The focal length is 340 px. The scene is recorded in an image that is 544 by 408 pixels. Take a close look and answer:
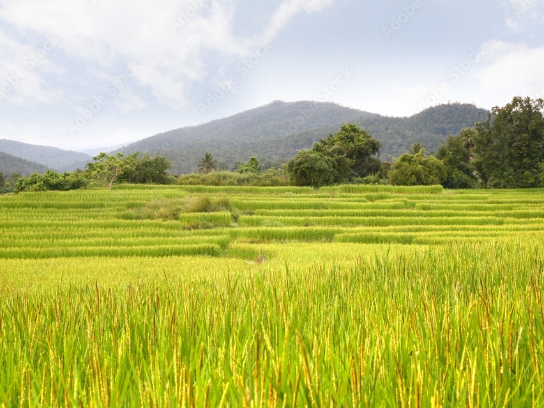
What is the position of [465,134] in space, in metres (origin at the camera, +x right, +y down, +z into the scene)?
(25.57, -9.20, 45.61)

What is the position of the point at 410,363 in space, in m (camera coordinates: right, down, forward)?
(0.51, 0.59, 1.27)

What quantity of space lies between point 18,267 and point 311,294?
8.72 metres

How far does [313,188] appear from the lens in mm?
30837

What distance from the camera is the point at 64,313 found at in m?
1.97

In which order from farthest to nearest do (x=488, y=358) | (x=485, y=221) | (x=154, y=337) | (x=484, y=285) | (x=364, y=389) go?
(x=485, y=221) > (x=484, y=285) > (x=154, y=337) > (x=488, y=358) > (x=364, y=389)

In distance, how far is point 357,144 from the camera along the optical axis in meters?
42.9

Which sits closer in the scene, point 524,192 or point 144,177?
point 524,192

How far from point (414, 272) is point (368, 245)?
7.72 metres

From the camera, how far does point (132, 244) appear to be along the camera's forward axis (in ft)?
39.3

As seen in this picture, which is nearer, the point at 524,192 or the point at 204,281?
the point at 204,281

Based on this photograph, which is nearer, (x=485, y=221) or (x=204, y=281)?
(x=204, y=281)

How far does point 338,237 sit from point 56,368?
12486 mm

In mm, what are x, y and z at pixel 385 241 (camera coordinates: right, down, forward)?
(4234, 1378, 12773)

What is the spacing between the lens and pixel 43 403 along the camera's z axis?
97 cm

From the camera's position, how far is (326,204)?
20.5 meters

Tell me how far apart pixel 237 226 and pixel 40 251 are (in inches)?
310

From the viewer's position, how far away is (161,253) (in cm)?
1091

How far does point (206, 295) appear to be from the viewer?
245 centimetres

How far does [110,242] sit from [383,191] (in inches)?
849

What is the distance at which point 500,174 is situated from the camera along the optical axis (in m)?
37.8

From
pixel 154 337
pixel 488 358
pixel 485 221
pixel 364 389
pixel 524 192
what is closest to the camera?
pixel 364 389

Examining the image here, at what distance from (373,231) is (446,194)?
15098mm
